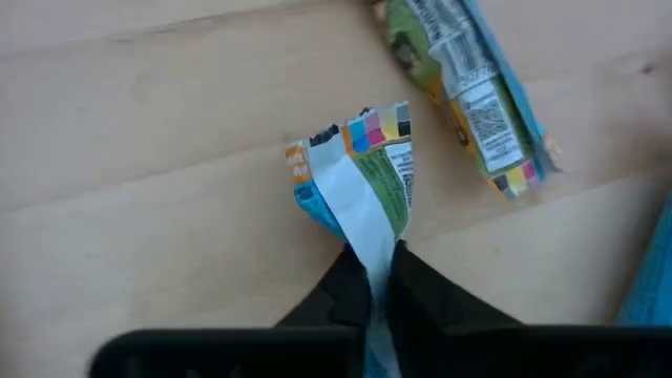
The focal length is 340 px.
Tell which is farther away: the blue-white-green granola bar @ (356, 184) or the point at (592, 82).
The point at (592, 82).
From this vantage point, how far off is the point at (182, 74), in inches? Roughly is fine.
5 inches.
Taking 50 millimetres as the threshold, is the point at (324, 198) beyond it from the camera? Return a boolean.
True
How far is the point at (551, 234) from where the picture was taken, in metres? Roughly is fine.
0.13 metres.
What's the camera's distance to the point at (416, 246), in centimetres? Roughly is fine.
13 centimetres.
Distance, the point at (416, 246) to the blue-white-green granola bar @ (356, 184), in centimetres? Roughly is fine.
5 centimetres.
